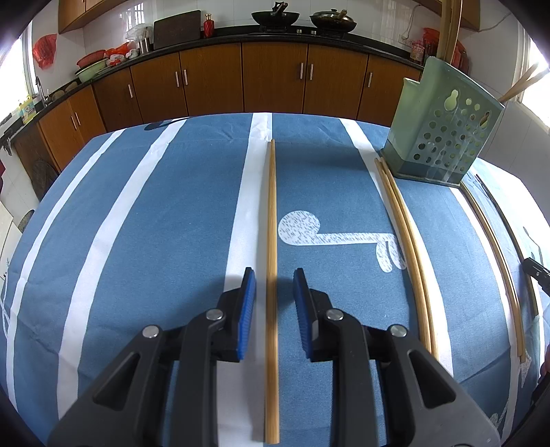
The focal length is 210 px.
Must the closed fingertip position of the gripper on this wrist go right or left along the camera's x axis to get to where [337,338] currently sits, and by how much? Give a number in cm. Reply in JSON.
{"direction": "right", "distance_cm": 2.3}

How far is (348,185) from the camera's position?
0.627 feet

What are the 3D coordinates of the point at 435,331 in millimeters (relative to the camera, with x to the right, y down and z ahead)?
(114, 76, 102)

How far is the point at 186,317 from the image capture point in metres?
0.112

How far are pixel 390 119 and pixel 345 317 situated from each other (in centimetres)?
160.1

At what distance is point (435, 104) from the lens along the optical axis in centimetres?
13.0

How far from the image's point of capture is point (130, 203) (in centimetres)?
16.9

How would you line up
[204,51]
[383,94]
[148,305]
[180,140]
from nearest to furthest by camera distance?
[148,305] < [180,140] < [204,51] < [383,94]

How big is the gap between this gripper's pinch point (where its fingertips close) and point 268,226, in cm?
4.2

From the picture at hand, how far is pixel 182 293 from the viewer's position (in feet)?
0.398

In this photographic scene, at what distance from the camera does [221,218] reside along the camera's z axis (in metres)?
0.161

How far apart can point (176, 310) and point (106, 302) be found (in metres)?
0.061

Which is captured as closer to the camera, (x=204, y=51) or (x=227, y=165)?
(x=227, y=165)

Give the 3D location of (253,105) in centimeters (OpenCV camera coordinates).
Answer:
(-13.5, -75.7, 118.5)

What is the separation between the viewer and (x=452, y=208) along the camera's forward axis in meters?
0.182

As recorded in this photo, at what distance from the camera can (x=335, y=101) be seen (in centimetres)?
115.9

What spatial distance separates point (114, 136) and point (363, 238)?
40.1 cm

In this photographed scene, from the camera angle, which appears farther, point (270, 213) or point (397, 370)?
point (270, 213)

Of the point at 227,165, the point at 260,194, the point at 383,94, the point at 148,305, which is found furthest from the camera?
the point at 383,94

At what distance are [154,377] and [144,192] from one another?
0.180m

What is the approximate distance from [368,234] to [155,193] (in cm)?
19.4

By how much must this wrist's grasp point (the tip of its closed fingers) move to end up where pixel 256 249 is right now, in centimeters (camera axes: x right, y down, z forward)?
(-1.2, -1.7, 1.4)

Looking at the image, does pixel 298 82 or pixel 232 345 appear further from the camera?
pixel 298 82

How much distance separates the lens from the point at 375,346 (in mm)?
64

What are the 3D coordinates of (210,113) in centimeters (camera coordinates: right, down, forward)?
(-41.8, -73.1, 120.8)

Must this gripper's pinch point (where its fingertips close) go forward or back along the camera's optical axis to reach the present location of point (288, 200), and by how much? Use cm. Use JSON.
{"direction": "forward", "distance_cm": 4.5}

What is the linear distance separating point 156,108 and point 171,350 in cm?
155.6
